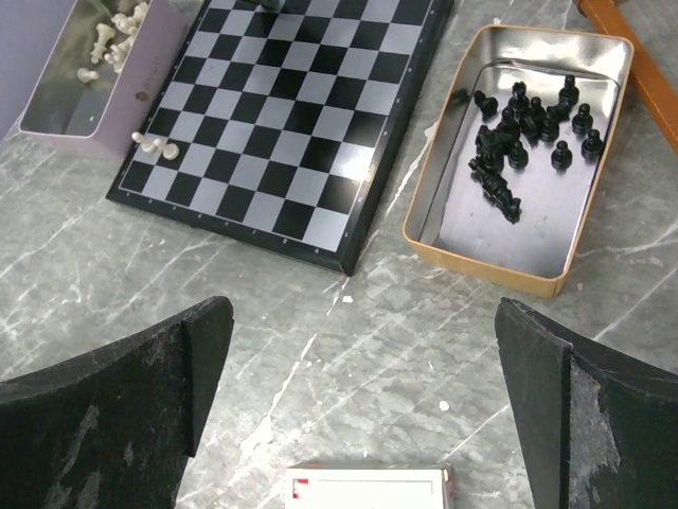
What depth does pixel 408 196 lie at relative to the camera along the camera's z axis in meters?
0.388

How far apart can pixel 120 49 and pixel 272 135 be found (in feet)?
0.846

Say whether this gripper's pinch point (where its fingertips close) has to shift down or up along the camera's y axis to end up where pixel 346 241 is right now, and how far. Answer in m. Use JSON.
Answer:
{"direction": "up", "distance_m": 0.029}

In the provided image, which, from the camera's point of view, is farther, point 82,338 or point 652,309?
point 82,338

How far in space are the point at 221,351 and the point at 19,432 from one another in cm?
7.9

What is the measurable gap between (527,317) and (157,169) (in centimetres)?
43.8

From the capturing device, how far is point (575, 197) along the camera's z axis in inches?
13.14

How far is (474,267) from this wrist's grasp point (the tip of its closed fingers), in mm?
192

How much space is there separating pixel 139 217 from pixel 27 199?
171 millimetres

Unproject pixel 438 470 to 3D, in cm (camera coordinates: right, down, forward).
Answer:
(6.4, 13.8, 28.9)

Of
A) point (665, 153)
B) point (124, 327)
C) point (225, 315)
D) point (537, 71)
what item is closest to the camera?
point (225, 315)

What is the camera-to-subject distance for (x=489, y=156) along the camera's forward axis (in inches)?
14.01

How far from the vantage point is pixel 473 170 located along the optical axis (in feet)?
1.192

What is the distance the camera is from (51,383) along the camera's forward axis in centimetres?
8.3

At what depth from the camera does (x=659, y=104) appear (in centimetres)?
31.1

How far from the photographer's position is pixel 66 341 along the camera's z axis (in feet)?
1.557

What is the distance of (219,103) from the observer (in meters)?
0.472

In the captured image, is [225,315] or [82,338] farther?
[82,338]

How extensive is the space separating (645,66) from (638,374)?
34.6 centimetres

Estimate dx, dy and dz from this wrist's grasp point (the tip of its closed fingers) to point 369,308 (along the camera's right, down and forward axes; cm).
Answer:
(1.7, 2.5, 22.2)

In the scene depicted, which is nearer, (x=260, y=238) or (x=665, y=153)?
(x=665, y=153)

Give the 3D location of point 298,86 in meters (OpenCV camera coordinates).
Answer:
(-0.038, -0.160, 0.443)

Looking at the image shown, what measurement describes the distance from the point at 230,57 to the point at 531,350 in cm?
46.8

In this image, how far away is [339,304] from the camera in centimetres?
38.2

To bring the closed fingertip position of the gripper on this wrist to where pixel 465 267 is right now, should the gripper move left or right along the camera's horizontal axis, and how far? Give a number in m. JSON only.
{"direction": "right", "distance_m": 0.085}

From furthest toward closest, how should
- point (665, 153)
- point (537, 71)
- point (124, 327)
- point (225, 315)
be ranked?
point (124, 327), point (537, 71), point (665, 153), point (225, 315)

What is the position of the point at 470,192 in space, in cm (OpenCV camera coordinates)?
(10.8, -5.0, 36.6)
